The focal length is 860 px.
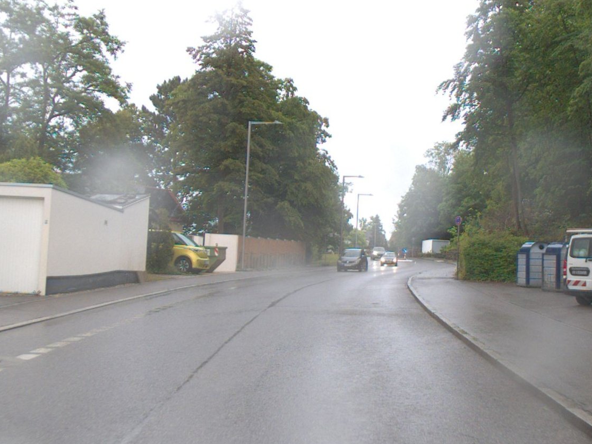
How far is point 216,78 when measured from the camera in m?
62.6

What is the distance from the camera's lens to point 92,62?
48.8m

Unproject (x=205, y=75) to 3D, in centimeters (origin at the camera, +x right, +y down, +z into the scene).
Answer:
(-645, -995, 6162)

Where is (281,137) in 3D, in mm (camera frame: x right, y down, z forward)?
(-1149, -6341, 67706)

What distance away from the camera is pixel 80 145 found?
4906cm

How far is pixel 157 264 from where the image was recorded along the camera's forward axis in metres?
37.3

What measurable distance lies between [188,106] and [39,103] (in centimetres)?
1607

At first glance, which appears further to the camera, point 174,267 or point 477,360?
point 174,267

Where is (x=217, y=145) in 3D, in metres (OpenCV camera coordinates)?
(-5.58, -5.19, 61.09)

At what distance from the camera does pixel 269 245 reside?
5665 cm

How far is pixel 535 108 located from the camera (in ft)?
181

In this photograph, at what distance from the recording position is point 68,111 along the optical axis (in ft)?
159

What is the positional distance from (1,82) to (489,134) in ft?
91.5

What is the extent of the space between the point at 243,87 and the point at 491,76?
2467 centimetres

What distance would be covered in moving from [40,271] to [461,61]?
27.9m

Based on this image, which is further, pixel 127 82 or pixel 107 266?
pixel 127 82

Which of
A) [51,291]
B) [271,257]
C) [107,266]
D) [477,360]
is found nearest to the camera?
[477,360]

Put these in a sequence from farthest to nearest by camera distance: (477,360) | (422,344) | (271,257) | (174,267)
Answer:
(271,257)
(174,267)
(422,344)
(477,360)

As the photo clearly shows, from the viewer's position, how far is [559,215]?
46192 millimetres

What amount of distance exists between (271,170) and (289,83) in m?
10.6

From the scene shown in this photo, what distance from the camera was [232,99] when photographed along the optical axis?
6473 cm

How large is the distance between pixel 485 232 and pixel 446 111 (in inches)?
251

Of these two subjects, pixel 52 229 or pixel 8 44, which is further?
pixel 8 44
